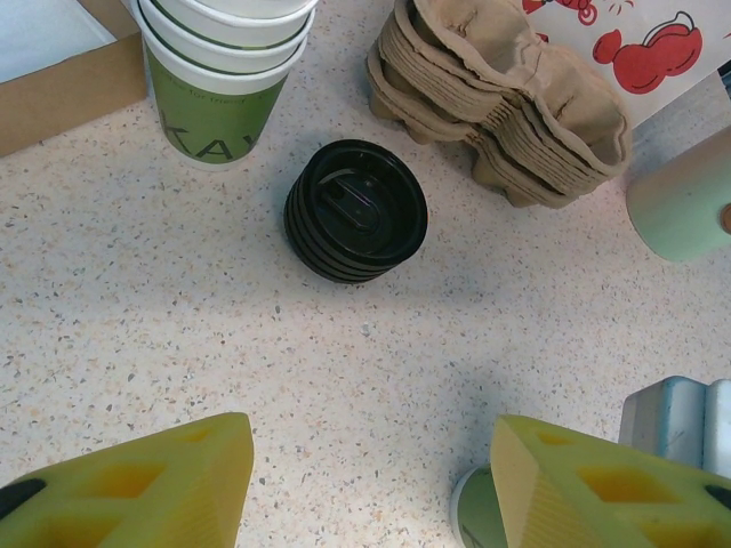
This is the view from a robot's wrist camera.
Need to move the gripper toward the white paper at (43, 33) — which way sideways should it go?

Left.

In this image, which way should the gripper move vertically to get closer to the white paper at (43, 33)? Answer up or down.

Up.

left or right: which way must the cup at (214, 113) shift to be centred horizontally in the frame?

Right.

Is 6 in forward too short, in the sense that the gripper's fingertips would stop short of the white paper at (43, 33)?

Yes.

